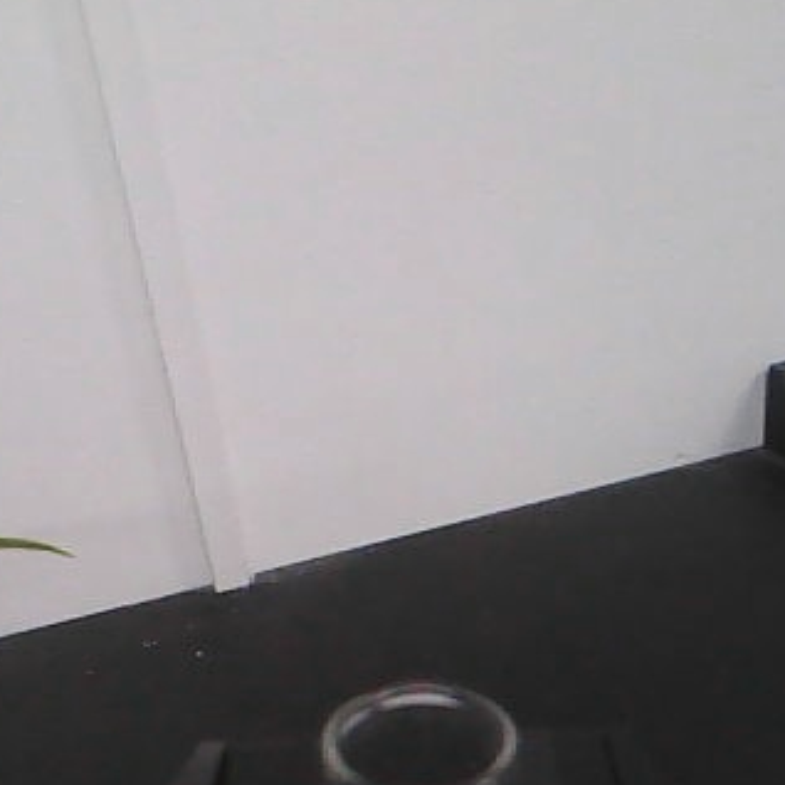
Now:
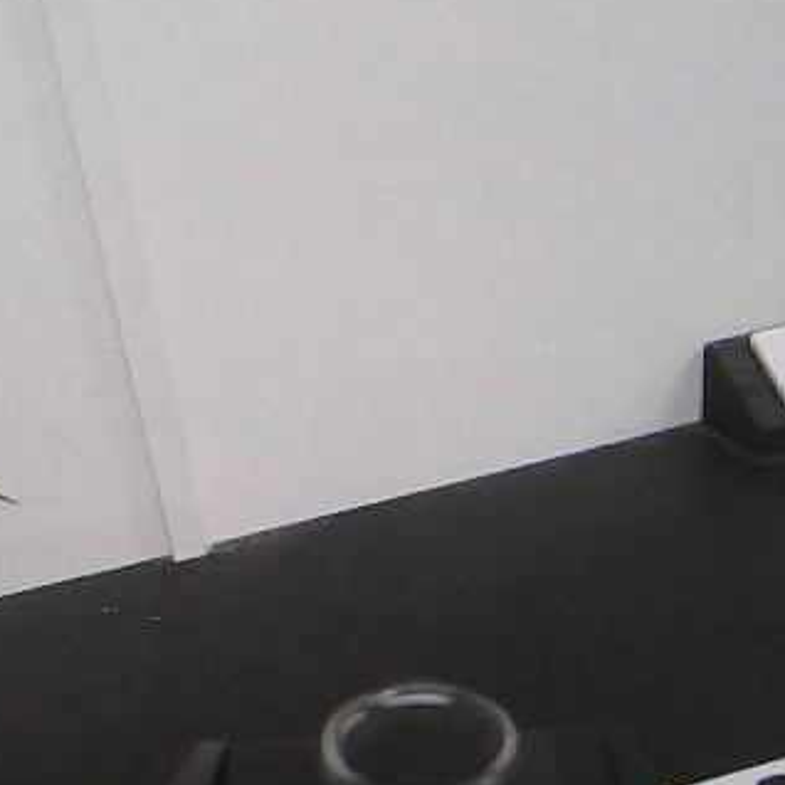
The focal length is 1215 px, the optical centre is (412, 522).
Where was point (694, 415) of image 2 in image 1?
[757, 440]
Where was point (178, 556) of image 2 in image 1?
[220, 586]
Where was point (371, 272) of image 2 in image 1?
[425, 291]
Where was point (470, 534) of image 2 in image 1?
[526, 566]
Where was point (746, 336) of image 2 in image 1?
out of view
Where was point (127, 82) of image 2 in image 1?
[174, 92]
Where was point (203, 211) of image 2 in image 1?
[252, 227]
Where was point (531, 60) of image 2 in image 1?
[597, 68]
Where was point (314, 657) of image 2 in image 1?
hidden
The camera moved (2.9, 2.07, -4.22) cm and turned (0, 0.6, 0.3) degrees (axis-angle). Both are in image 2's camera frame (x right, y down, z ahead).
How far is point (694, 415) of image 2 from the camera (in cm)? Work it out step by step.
Match in image 1: (757, 440)
Lens distortion: small
Corrected for the turn = (757, 440) rotated by (0, -0.6, -0.3) degrees = (743, 438)
Shift in x = 743 - 694 = 49 px
Pixels from centre = 743 - 412 = 331 px
Depth = (focal length * move right - pixels from centre * move ahead) / shift = (1215 * 2.9 - 331 * (-4.22)) / 49 = (3523.5 - (-1396.82)) / 49 = 4920.32 / 49 = 100.4 cm
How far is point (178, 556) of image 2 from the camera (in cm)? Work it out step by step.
Match in image 1: (220, 586)
Lens distortion: small
Corrected for the turn = (220, 586) rotated by (0, -0.6, -0.3) degrees = (207, 587)
Shift in y = 587 - 556 = 31 px
Pixels from centre = 587 - 522 = 65 px
Depth = (focal length * move down - pixels from centre * move ahead) / shift = (1215 * 2.07 - 65 * (-4.22)) / 31 = (2515.05 - (-274.3)) / 31 = 2789.35 / 31 = 90.0 cm
